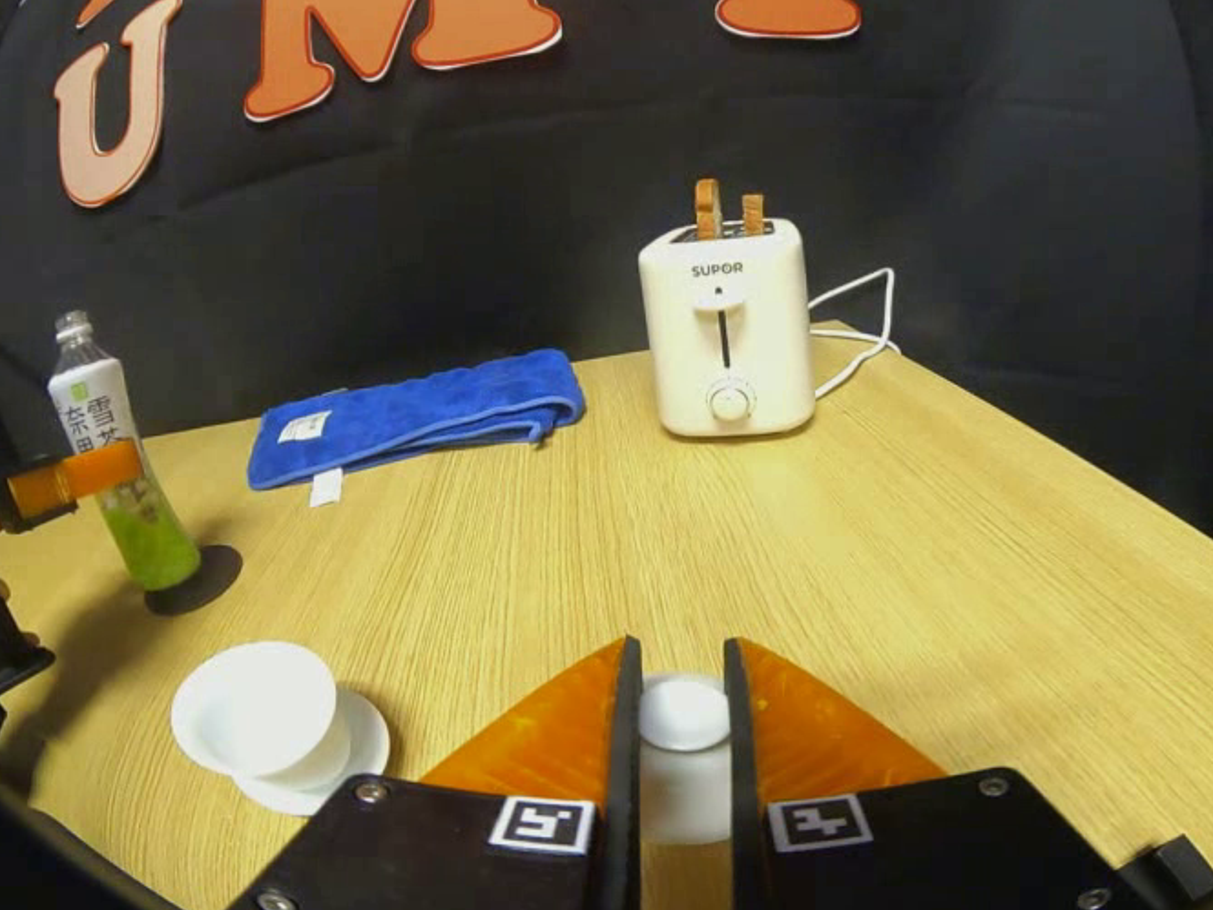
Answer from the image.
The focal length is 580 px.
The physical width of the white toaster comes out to 12.1 cm.
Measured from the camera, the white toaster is 40.6 cm away.
